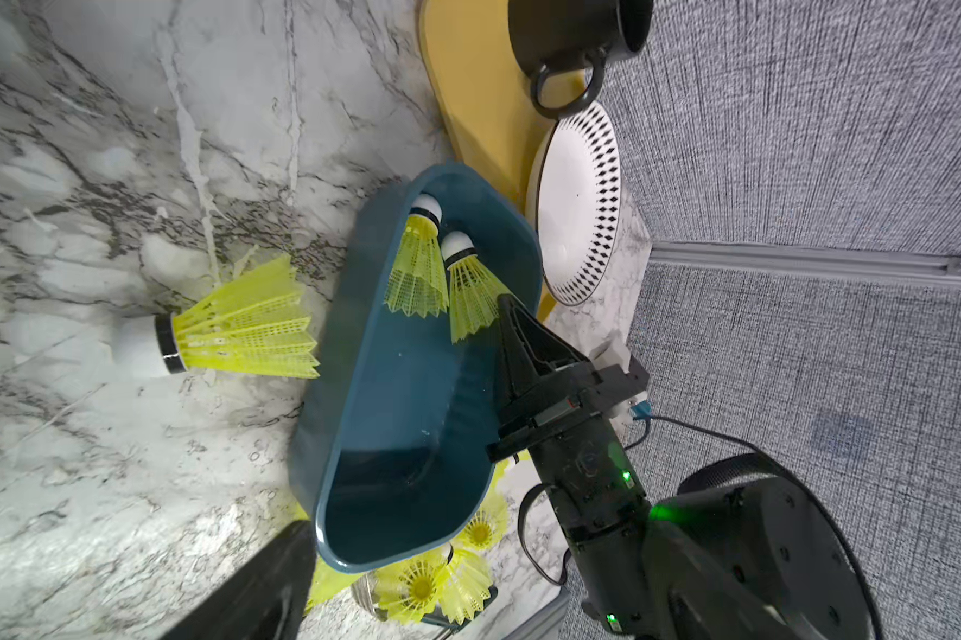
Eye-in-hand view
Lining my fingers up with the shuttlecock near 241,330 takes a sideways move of 10.6cm to the left.
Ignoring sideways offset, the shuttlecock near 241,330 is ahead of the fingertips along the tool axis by 8.7cm.
